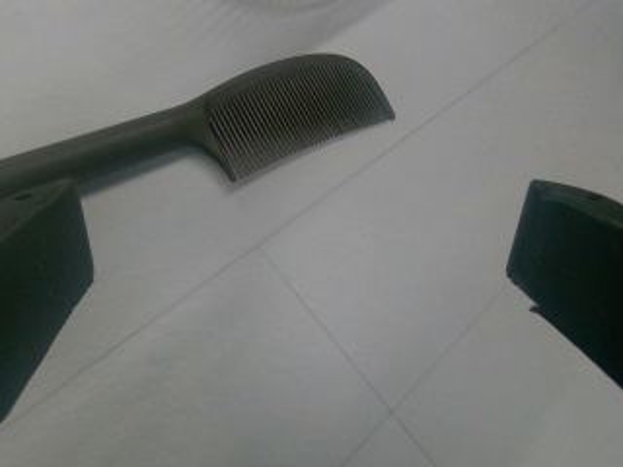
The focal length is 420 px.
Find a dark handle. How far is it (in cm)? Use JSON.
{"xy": [113, 148], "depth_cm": 18.2}
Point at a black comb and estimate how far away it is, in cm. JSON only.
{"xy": [304, 100], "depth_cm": 22.2}
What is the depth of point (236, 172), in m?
0.201
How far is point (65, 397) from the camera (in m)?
0.159
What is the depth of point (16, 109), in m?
0.194
